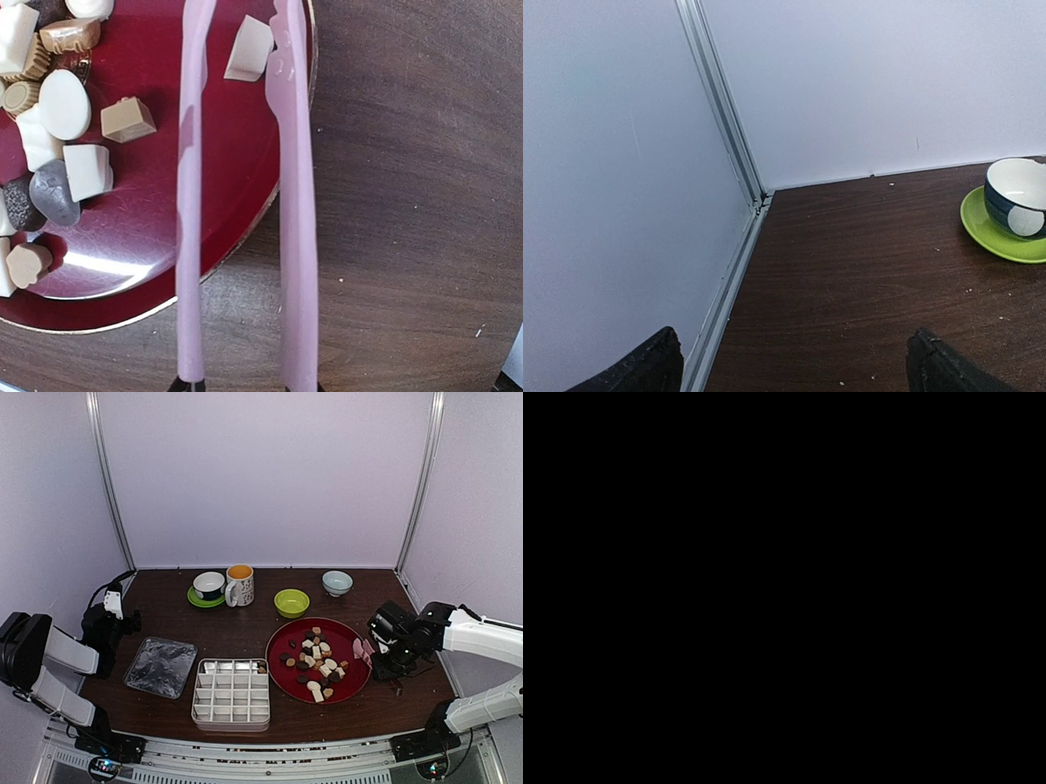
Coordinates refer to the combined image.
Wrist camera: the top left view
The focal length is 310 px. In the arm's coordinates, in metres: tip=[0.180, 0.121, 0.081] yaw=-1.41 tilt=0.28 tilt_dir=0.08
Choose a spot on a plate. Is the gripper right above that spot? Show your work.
Plate: pixel (155, 238)
Spot straight below the gripper: (241, 292)
Offset right in the picture ≈ -0.045 m
Offset up in the picture ≈ 0.034 m
Picture right, in the arm's axes = (cos(yaw), sin(yaw)) = (cos(-1.41), sin(-1.41)) = (0.160, -0.987)
Picture up, in the arm's axes = (-sin(yaw), cos(yaw)) = (0.987, 0.160)
Move = offset right · picture right + offset up · picture up = -0.045 · (0.160, -0.987) + 0.034 · (0.987, 0.160) = (0.026, 0.050) m
New position = tip + move = (0.180, 0.121) + (0.026, 0.050) = (0.206, 0.171) m
Length of the move = √(0.026² + 0.050²) = 0.056 m
Lined up (within 0.02 m)? 0.056 ≥ 0.02, so no
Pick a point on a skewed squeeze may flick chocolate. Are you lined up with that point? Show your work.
Skewed squeeze may flick chocolate: pixel (250, 49)
Spot straight below the gripper: (241, 292)
Offset right in the picture ≈ 0.006 m
Offset up in the picture ≈ 0.122 m
Picture right, in the arm's axes = (cos(yaw), sin(yaw)) = (cos(-1.41), sin(-1.41)) = (0.160, -0.987)
Picture up, in the arm's axes = (-sin(yaw), cos(yaw)) = (0.987, 0.160)
Move = offset right · picture right + offset up · picture up = 0.006 · (0.160, -0.987) + 0.122 · (0.987, 0.160) = (0.121, 0.014) m
New position = tip + move = (0.180, 0.121) + (0.121, 0.014) = (0.301, 0.135) m
Length of the move = √(0.121² + 0.014²) = 0.122 m
Lined up (within 0.02 m)? 0.122 ≥ 0.02, so no
